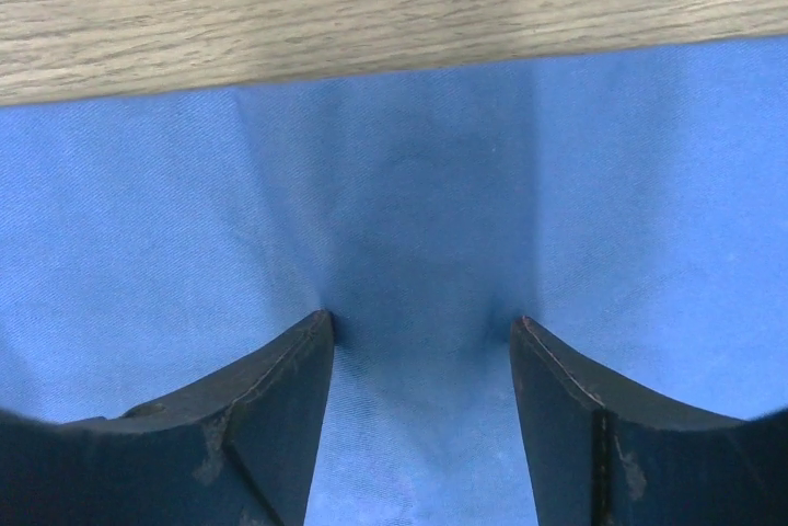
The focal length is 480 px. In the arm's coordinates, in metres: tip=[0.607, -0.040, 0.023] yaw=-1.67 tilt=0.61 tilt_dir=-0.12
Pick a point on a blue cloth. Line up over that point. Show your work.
Blue cloth: pixel (431, 252)
Going straight down, the gripper lands at: (420, 325)
Offset right in the picture ≈ 0.004 m
Offset up in the picture ≈ 0.024 m
Picture right, in the arm's axes = (cos(yaw), sin(yaw)) = (cos(-1.67), sin(-1.67)) = (-0.099, -0.995)
Picture up, in the arm's axes = (-sin(yaw), cos(yaw)) = (0.995, -0.099)
Move = offset right * picture right + offset up * picture up = 0.004 * (-0.099, -0.995) + 0.024 * (0.995, -0.099) = (0.023, -0.006) m
New position = tip + move = (0.607, -0.040) + (0.023, -0.006) = (0.630, -0.046) m
Length of the move = sqrt(0.023^2 + (-0.006)^2) = 0.024 m
Already lined up (within 0.02 m)? 0.024 >= 0.02, so no
